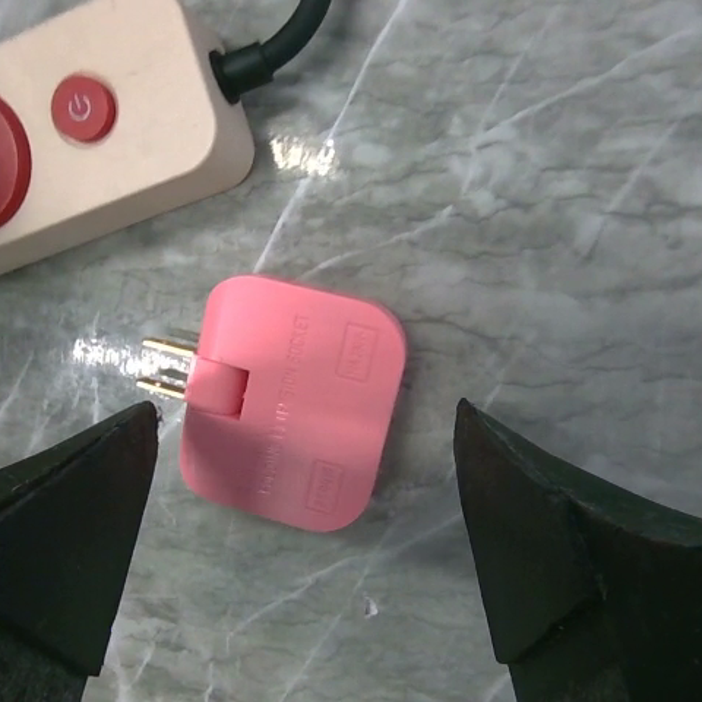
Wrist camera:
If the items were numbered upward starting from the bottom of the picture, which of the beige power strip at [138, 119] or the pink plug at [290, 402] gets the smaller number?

The pink plug

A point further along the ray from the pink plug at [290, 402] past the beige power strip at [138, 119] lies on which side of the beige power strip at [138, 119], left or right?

Left

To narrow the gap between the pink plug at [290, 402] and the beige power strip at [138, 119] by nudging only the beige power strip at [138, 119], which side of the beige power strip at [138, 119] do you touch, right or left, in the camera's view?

Left

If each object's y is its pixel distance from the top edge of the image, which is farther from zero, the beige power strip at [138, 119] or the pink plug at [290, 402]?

The pink plug

